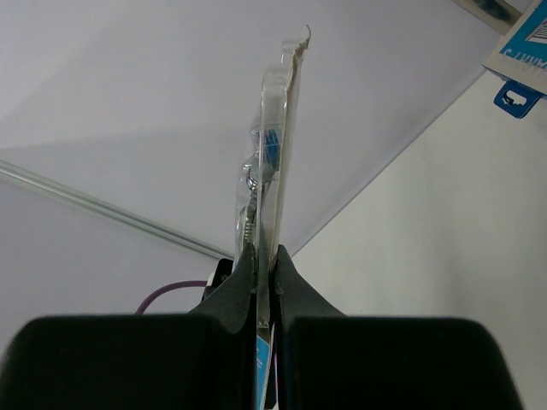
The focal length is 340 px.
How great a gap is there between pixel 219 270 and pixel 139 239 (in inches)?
27.75

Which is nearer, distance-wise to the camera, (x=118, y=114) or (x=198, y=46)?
(x=198, y=46)

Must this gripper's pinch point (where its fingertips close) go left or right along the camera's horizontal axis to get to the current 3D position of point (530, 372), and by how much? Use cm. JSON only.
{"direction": "right", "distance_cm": 22.1}

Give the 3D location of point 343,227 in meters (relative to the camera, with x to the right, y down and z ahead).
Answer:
(0.154, 0.048, 0.726)

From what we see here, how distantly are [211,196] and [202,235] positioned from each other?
18.3 centimetres

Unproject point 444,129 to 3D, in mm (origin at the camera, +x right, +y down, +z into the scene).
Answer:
(276, -123, 532)

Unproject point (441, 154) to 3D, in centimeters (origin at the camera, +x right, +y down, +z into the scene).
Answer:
(26.2, -8.0, 51.4)

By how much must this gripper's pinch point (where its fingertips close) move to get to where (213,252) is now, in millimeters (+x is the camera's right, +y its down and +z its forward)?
(-181, 124, 885)

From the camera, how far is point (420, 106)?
22.96 inches

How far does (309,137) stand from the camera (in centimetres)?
67.5

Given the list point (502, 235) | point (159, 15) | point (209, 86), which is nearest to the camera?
point (502, 235)

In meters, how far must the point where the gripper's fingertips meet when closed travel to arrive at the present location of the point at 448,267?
0.345

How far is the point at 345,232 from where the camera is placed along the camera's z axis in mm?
704

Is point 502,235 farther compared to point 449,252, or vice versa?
point 449,252

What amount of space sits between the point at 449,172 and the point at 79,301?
2.811 ft

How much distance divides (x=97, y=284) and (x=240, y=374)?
93.5 centimetres

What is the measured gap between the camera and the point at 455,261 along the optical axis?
1.322 ft

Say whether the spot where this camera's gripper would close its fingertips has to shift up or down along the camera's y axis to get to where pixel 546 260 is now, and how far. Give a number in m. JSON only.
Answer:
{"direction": "down", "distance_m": 0.030}

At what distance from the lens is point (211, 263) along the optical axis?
1.032m

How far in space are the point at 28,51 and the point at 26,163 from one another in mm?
371

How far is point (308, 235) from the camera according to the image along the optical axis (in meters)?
0.907

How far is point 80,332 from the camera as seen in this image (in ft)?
0.109

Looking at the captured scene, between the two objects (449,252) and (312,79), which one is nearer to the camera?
(449,252)

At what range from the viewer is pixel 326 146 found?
26.90 inches

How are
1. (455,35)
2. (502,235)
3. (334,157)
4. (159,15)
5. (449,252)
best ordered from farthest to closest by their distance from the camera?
(334,157), (159,15), (455,35), (449,252), (502,235)

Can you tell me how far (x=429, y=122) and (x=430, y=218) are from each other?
0.217 metres

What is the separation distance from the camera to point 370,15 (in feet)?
1.622
